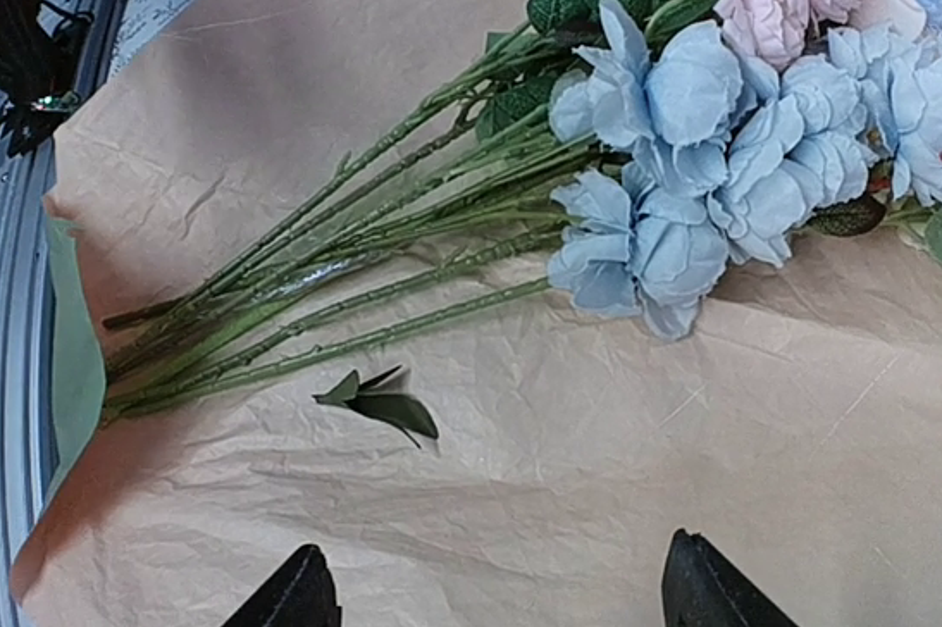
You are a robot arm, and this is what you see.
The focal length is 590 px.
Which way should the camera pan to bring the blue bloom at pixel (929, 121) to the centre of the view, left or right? right
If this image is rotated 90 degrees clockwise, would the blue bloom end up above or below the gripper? below
